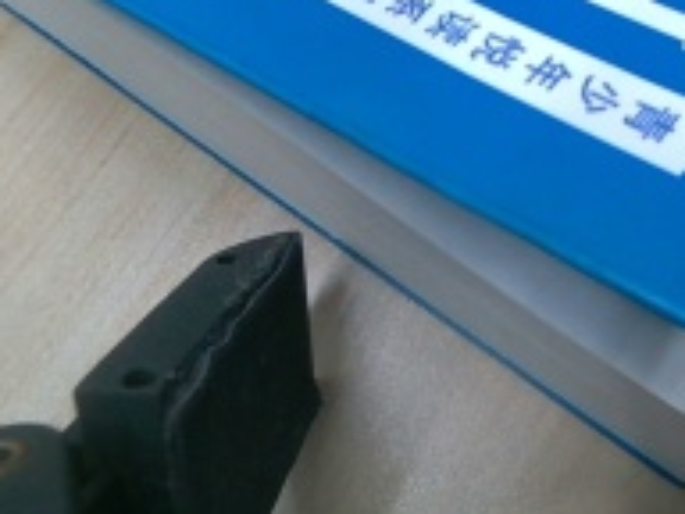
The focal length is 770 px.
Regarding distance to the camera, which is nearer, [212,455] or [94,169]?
[212,455]

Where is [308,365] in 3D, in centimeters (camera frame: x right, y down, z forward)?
(-0.4, 1.3, 9.5)

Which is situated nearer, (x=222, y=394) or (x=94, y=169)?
(x=222, y=394)

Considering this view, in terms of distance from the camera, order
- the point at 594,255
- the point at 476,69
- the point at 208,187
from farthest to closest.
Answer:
the point at 208,187, the point at 476,69, the point at 594,255

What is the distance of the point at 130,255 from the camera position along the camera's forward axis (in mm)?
120

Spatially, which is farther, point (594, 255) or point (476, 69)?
point (476, 69)

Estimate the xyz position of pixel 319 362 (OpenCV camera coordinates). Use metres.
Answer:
(-0.003, 0.015, 0.110)

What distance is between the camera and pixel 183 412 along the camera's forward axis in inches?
2.61

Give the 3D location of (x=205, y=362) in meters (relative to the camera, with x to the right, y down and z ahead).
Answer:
(-0.011, 0.009, 0.071)

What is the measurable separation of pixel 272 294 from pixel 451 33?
0.03 metres

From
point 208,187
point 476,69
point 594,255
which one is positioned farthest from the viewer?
point 208,187

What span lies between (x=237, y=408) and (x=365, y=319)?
0.04 metres

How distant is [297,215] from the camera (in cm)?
11.7

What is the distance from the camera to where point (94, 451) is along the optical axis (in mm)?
67

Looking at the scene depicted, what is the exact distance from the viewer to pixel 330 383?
10.9cm

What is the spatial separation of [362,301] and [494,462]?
0.095ft

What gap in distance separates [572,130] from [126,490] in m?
0.05

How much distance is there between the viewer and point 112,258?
121mm

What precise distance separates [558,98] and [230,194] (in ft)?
0.21

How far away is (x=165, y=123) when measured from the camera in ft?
0.41

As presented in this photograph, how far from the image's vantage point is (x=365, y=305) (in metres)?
0.11

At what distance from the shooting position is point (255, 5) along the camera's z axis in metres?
0.08

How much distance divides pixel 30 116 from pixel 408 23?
78mm
